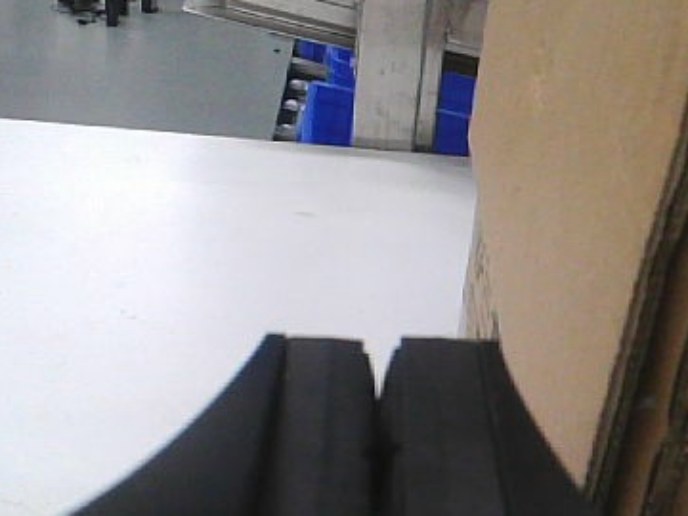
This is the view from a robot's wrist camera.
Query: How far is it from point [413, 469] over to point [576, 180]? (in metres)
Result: 0.116
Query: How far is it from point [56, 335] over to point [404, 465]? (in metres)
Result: 0.418
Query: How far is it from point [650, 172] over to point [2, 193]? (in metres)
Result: 0.551
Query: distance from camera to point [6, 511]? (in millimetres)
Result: 369
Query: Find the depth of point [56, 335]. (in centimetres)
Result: 47.6
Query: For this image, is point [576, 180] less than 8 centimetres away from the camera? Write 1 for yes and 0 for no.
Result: 0
